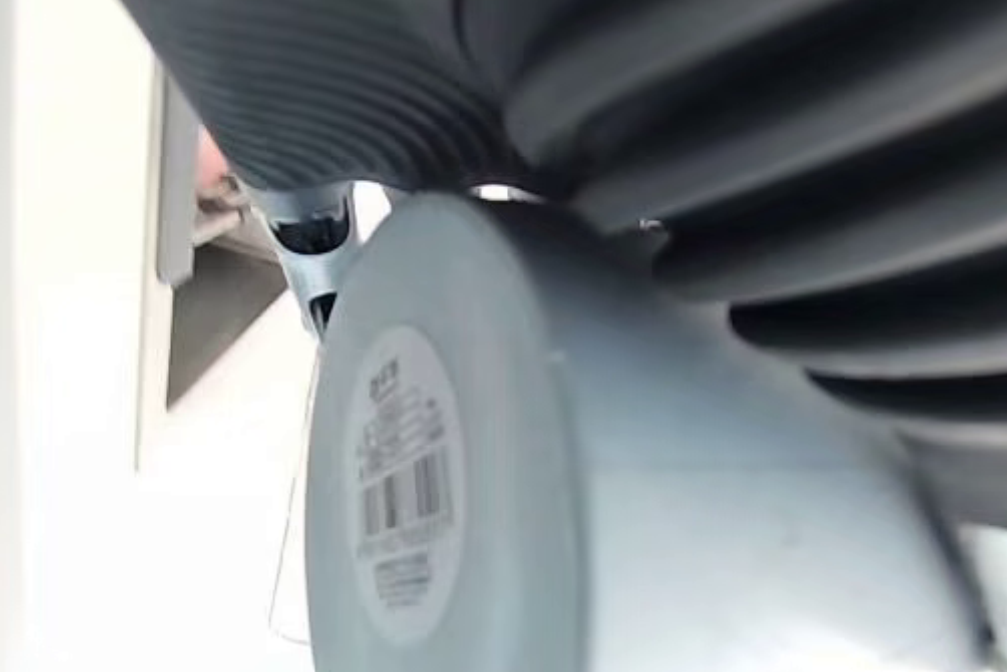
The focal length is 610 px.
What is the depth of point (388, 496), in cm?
8.2
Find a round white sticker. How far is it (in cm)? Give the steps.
Location: (406, 448)
Edge pixels: (405, 327), (405, 642)
Size in pixels = 642 - 327 = 315 px
Real size ≈ 4.0 cm
Depth = focal length × real size / size in pixels = 610 × 4.0 / 315 = 7.7 cm
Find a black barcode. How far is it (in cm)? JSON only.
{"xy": [406, 498], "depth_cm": 7.8}
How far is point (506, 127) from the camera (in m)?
0.07
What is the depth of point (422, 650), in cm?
7.4
